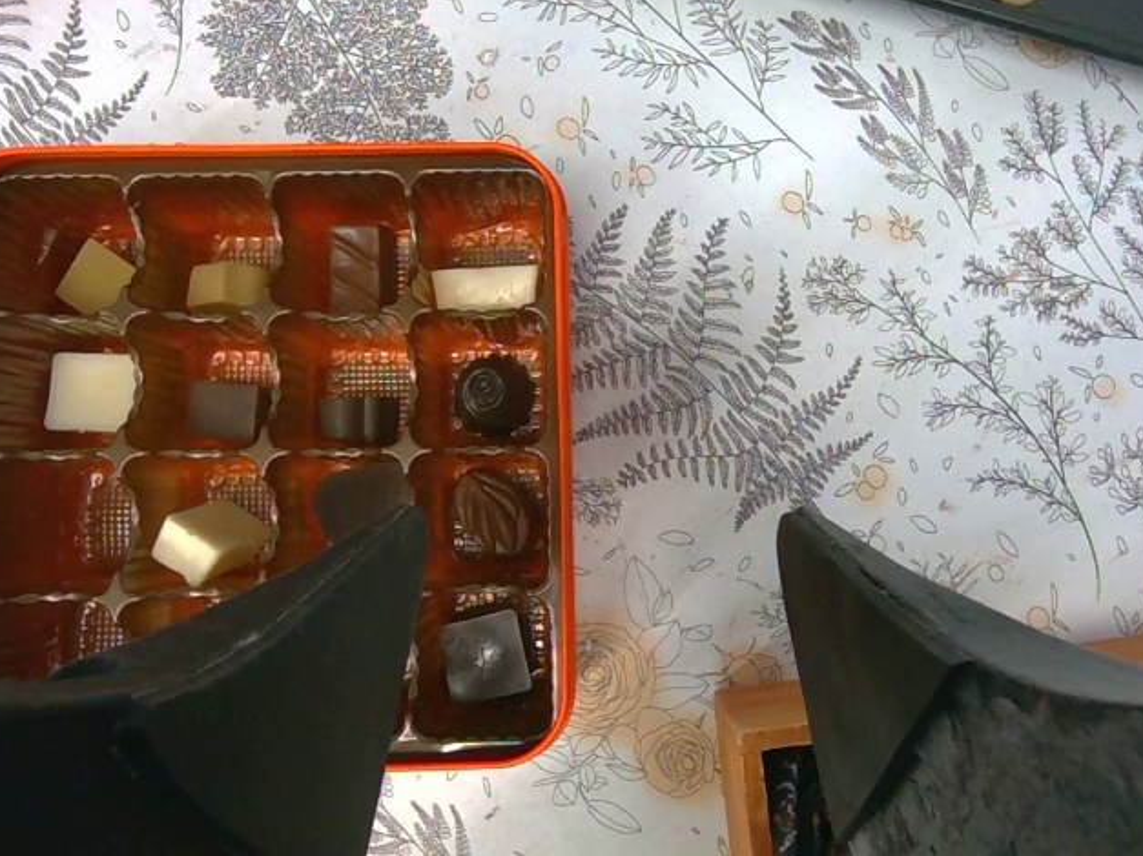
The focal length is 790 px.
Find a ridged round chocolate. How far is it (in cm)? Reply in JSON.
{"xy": [493, 509], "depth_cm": 26.7}
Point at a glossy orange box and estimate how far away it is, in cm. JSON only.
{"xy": [349, 217], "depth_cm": 26.5}
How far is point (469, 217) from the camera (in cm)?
27.0
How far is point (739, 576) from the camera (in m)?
0.286
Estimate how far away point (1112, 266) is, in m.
0.298
